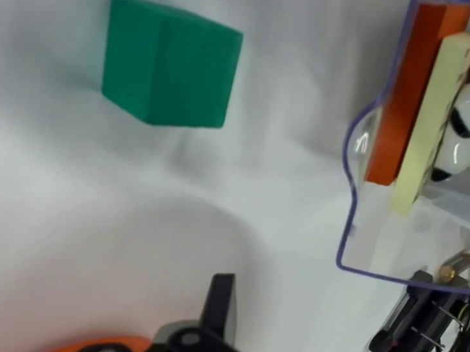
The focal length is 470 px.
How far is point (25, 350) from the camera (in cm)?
18.1
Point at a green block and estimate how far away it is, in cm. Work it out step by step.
Position in the image: (173, 50)
Edges: (106, 53), (233, 81)
Size in pixels = √((233 - 106)² + (81 - 53)²) = 130 px
Real size ≈ 3.9 cm
Distance from the camera = focal length × real size / size in pixels = 470 × 3.9 / 130 = 14.1 cm
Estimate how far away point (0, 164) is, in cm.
14.3
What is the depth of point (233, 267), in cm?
24.3
